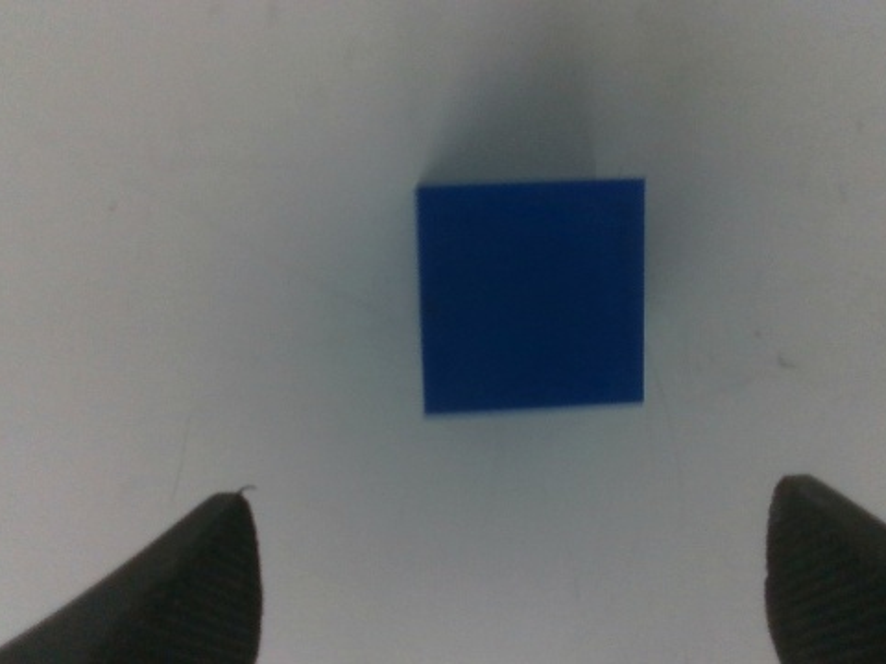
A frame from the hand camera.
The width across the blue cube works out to 5 centimeters.
